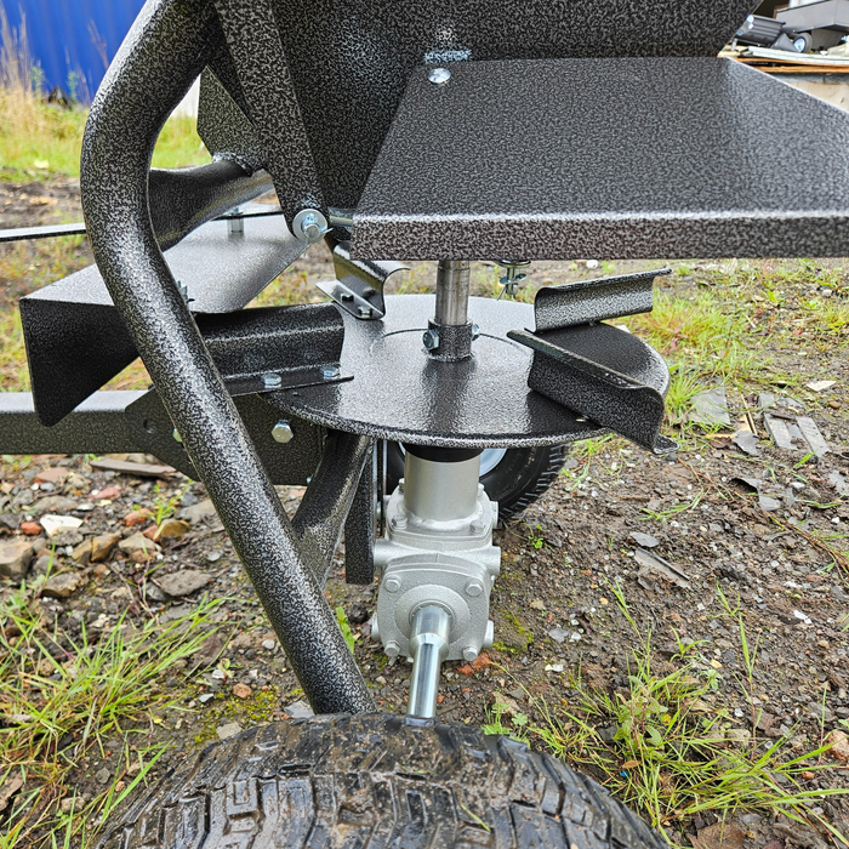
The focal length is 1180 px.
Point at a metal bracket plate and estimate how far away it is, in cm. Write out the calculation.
Location: (359, 283)
Edge pixels: (334, 246), (385, 314)
Size in pixels = √((385 - 334)² + (314 - 246)²) = 85 px
Real size ≈ 7.9 cm
Depth = focal length × real size / size in pixels = 1180 × 7.9 / 85 = 109.7 cm
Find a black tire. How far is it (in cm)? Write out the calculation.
Location: (377, 791)
Edge pixels: (120, 810), (664, 844)
Size in pixels = √((664 - 120)² + (844 - 810)²) = 545 px
Real size ≈ 32.5 cm
Depth = focal length × real size / size in pixels = 1180 × 32.5 / 545 = 70.4 cm
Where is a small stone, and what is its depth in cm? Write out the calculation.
Location: (183, 582)
Edge pixels: (159, 586), (211, 577)
Size in pixels = √((211 - 159)² + (586 - 577)²) = 53 px
Real size ≈ 6.0 cm
Depth = focal length × real size / size in pixels = 1180 × 6.0 / 53 = 133.6 cm
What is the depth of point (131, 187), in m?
0.768
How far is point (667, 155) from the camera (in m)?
0.666
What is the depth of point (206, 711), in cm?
116.4
